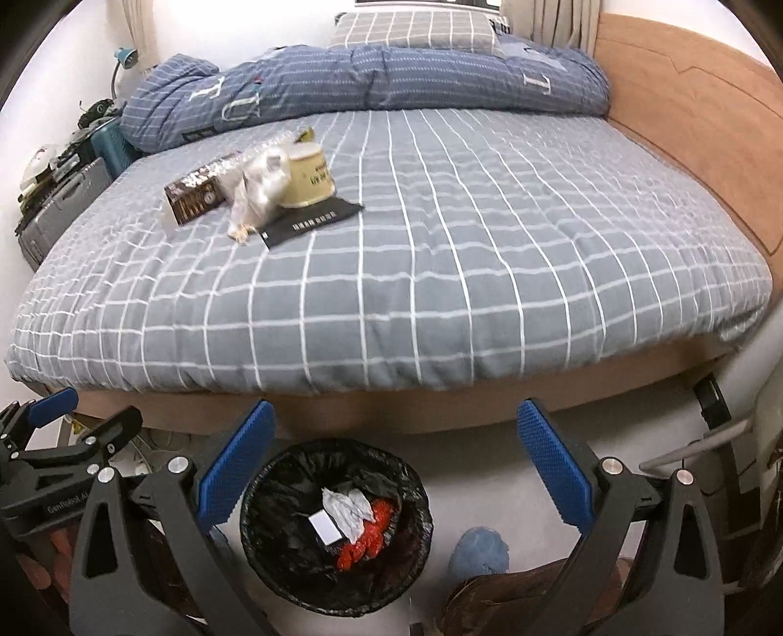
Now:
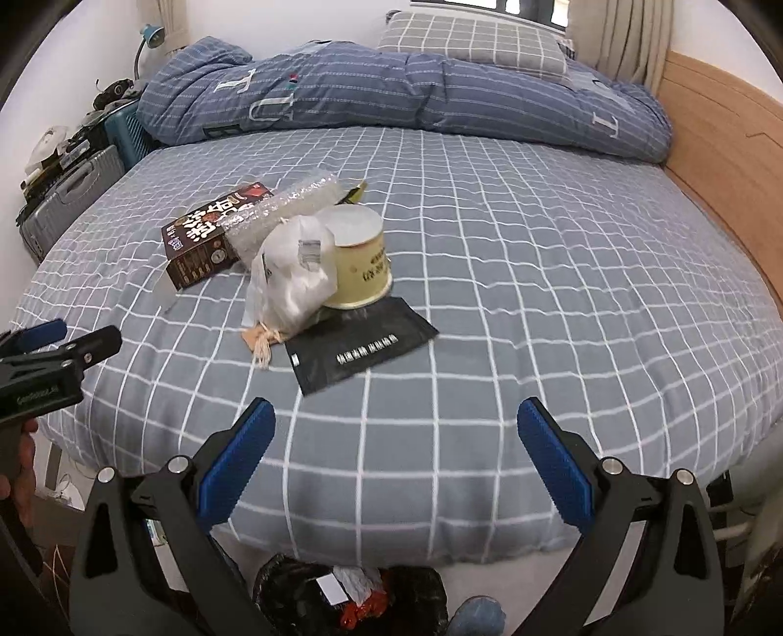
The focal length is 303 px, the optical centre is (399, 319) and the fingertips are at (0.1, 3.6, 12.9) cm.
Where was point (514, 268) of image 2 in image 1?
[432, 176]
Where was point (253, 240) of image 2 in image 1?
[235, 178]
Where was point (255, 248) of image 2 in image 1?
[237, 183]
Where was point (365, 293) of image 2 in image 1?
[314, 194]
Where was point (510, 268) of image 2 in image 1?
[428, 176]
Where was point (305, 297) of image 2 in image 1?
[271, 188]
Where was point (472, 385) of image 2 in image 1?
[390, 232]
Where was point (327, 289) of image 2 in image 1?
[285, 180]
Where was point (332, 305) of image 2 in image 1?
[290, 205]
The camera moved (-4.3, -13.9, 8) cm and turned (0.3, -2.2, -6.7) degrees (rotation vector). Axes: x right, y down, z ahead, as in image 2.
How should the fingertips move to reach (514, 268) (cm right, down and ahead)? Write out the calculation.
In image 1: (432, 176)
Lens distortion: too large to triangulate
Depth ≈ 31.7 cm
Right of the camera ≈ 12.9 cm
Down from the camera ≈ -5.6 cm
From the fingertips = (right, down, depth) - fingertips = (12.9, -5.6, 31.7) - (0.1, 3.6, 12.9) = (12.8, -9.2, 18.8) cm
Between the fingers? no
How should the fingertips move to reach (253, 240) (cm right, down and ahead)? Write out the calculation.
In image 1: (235, 178)
Lens distortion: too large to triangulate
Depth ≈ 27.0 cm
Right of the camera ≈ -14.6 cm
Down from the camera ≈ -7.9 cm
From the fingertips = (right, down, depth) - fingertips = (-14.6, -7.9, 27.0) - (0.1, 3.6, 12.9) = (-14.7, -11.5, 14.1) cm
Between the fingers? no
